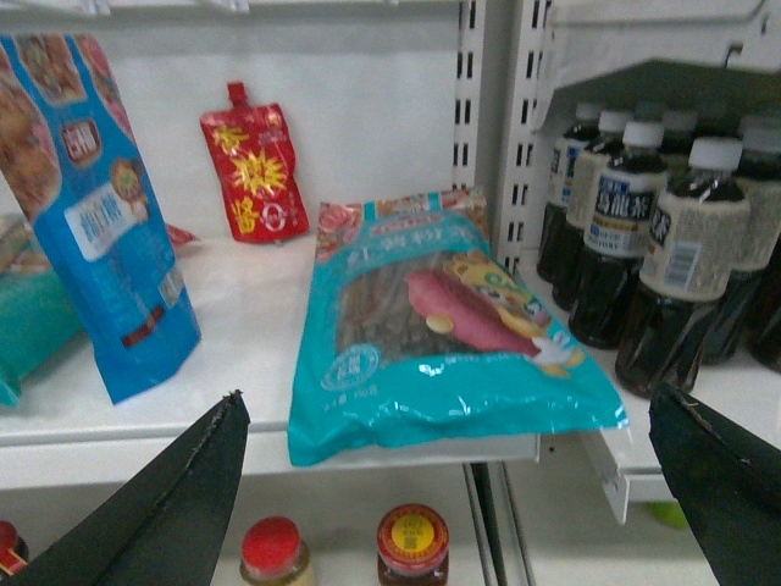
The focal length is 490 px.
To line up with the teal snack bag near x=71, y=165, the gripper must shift left.
